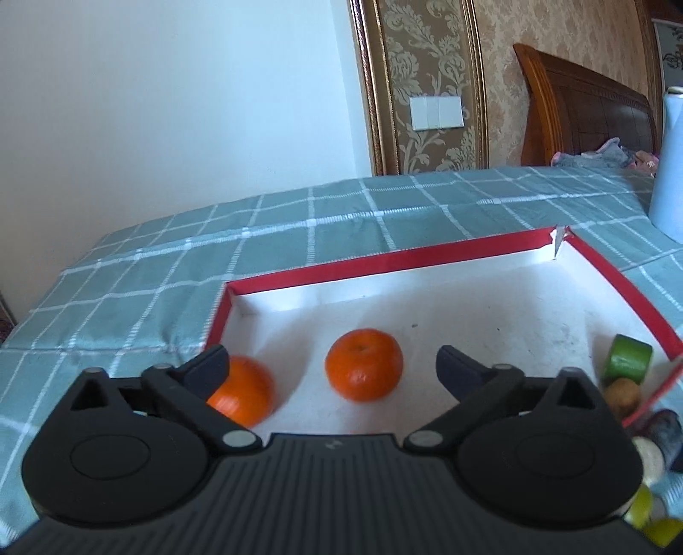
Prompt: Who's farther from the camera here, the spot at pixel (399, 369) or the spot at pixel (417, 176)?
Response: the spot at pixel (417, 176)

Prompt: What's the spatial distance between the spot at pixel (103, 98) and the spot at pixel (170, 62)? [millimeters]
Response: about 191 mm

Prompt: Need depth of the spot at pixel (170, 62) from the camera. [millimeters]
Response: about 567 mm

